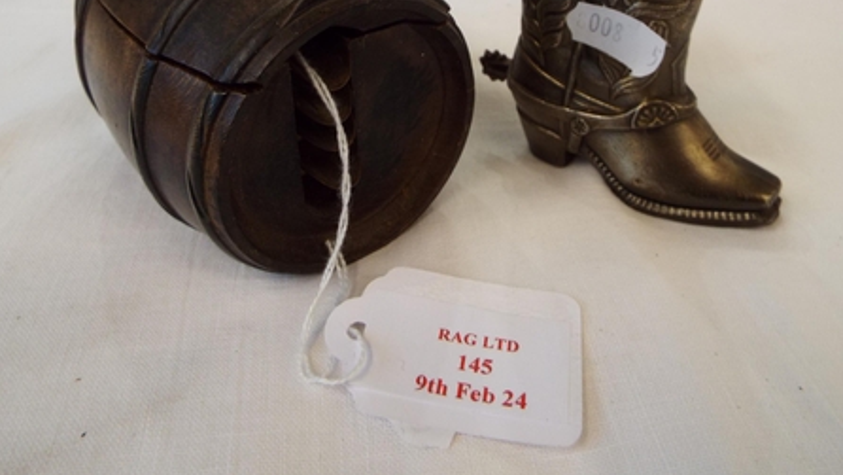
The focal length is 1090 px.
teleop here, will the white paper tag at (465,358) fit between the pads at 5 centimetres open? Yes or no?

Yes.

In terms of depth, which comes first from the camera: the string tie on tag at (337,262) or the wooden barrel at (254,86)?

The wooden barrel.

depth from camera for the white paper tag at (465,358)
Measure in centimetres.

Around 22.1 centimetres.

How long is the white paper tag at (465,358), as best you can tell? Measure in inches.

Around 2.1 inches.

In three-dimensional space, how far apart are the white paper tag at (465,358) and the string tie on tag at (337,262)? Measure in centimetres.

Around 3.5 centimetres.

